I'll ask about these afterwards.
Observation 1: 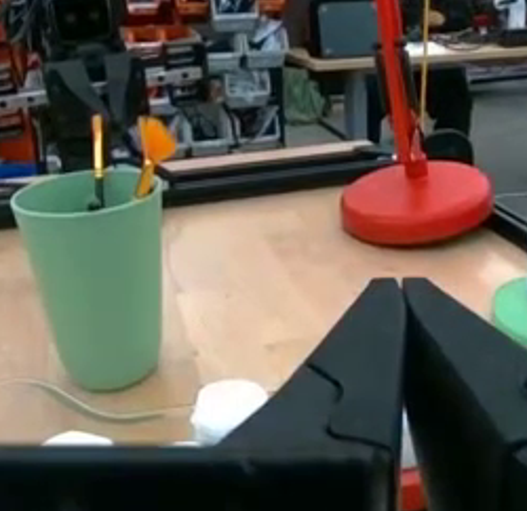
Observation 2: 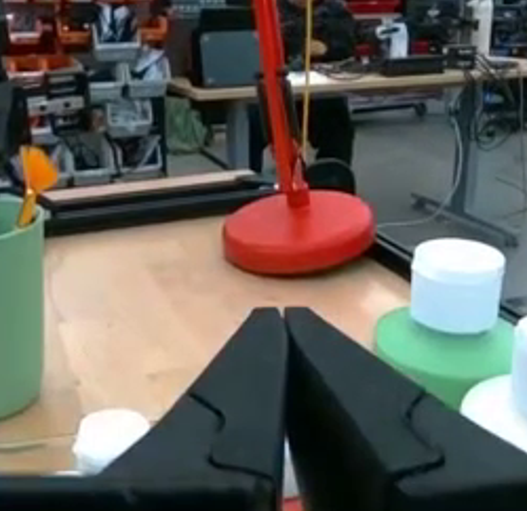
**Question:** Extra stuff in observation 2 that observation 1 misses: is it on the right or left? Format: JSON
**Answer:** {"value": "right"}

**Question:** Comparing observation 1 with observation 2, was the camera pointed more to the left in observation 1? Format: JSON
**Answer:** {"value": "yes"}

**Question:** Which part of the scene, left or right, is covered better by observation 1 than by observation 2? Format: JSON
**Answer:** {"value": "left"}

